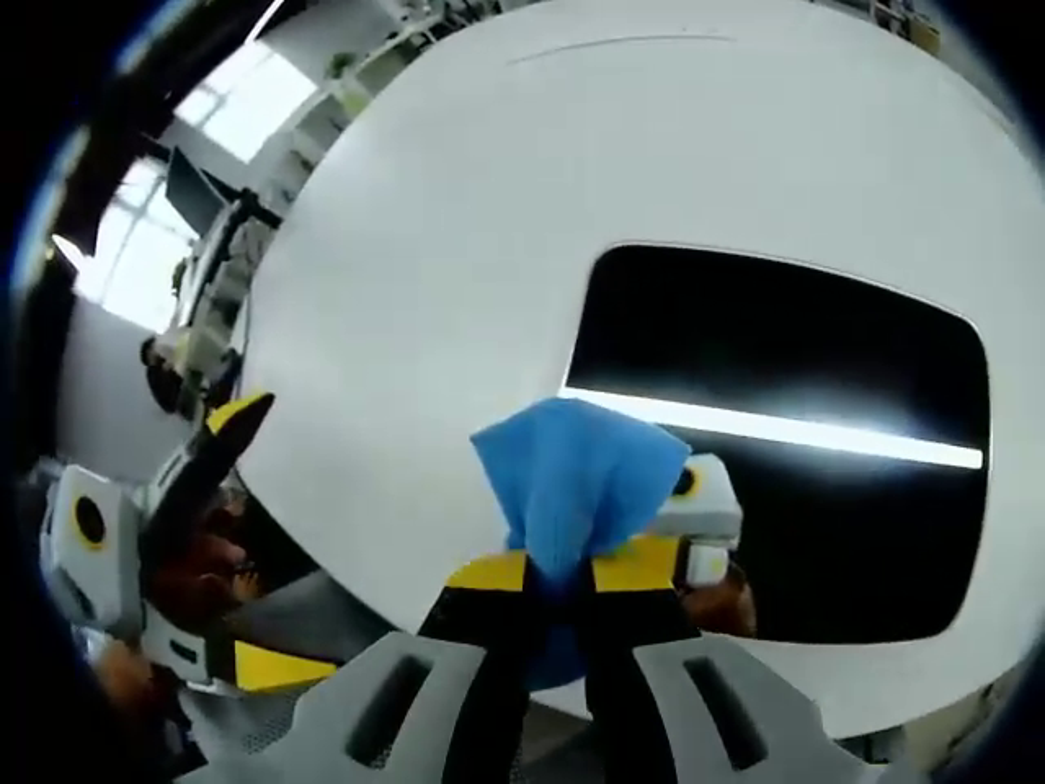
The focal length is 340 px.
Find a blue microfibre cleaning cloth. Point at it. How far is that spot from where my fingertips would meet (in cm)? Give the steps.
Where the fingertips would meet: at (570, 540), depth ≈ 12.8 cm
Blue microfibre cleaning cloth: at (582, 474), depth ≈ 10.1 cm
Forward = object depth - fingertip depth = 10.1 - 12.8 = -2.7 cm
Right of the fingertips ≈ 0.1 cm
Down from the fingertips ≈ -3.3 cm
Straight-line distance = √(forward² + right² + down²) = √((-2.7)² + 0.1² + (-3.3)²) = 4.3 cm
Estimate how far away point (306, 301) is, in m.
0.286
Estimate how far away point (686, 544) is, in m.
0.109
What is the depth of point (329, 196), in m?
0.361
